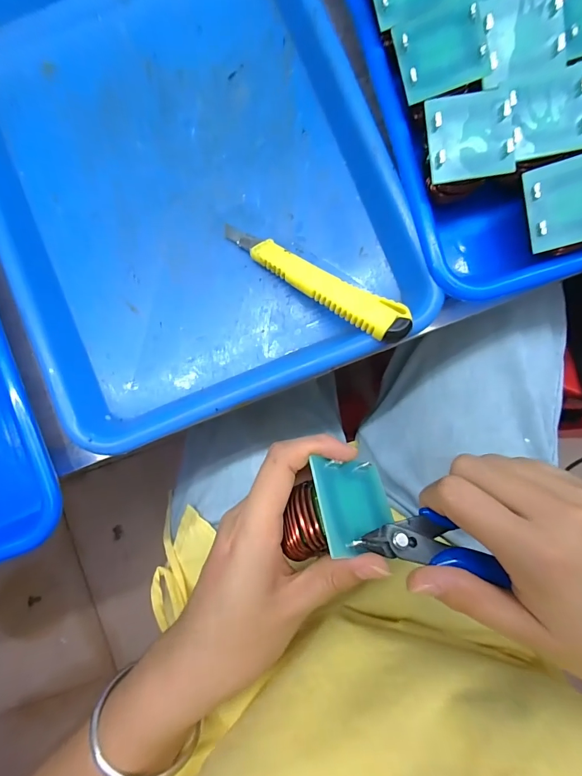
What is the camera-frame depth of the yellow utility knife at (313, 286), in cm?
23.7
